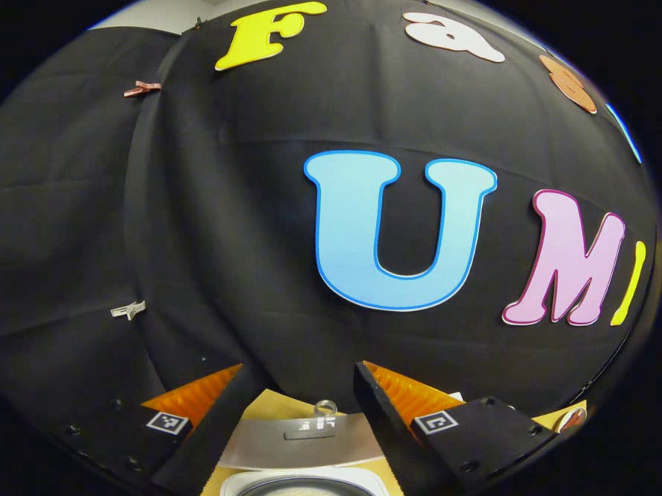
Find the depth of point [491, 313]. 36.3 cm, roughly.
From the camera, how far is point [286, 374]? Looks like 48.1 cm.
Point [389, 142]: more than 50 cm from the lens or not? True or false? false
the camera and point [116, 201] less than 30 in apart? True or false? true
